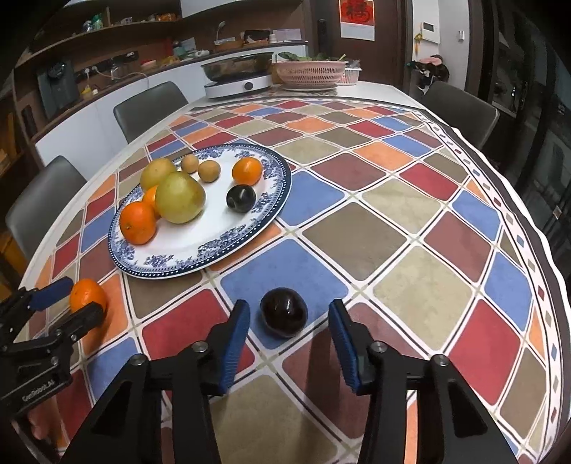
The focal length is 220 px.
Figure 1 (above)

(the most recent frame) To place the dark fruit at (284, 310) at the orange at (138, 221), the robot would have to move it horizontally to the left in the image.
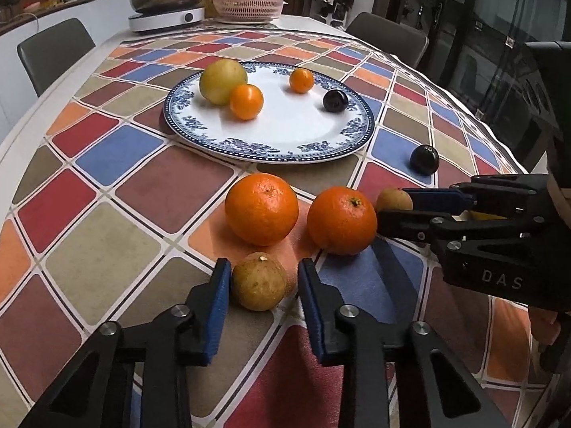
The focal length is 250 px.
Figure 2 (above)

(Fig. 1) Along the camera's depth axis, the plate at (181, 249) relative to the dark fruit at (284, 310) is farther.
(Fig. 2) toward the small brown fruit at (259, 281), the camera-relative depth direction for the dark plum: closer
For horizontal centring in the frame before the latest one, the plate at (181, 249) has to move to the right.
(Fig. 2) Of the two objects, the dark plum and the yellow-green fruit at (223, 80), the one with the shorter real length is the dark plum.
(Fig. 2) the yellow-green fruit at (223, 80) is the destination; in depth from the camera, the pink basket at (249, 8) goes closer
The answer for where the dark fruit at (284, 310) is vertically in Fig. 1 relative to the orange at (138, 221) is down.
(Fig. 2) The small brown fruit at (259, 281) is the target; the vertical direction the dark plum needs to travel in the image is down.
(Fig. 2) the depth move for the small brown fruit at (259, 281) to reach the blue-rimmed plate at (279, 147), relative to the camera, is farther
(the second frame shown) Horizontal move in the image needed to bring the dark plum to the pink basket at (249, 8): left.
